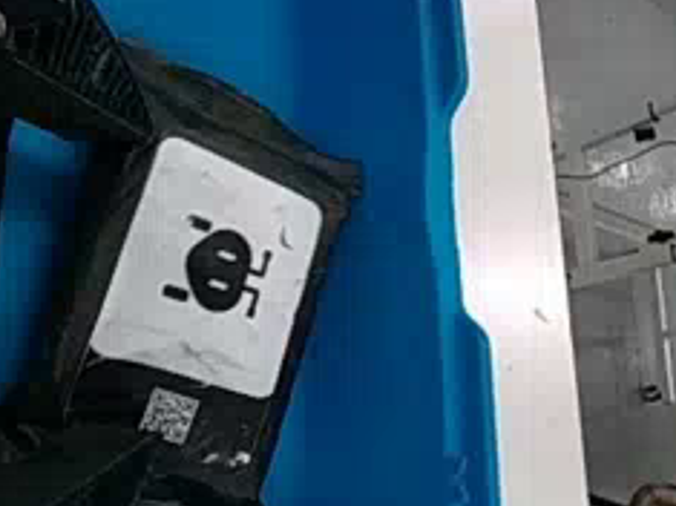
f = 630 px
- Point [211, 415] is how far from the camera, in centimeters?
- 19.3 cm.
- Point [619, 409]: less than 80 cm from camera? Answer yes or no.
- No.
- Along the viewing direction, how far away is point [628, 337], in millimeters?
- 1989 mm.
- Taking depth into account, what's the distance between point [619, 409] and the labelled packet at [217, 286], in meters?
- 1.950 m.
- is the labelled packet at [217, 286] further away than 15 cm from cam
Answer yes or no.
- Yes.
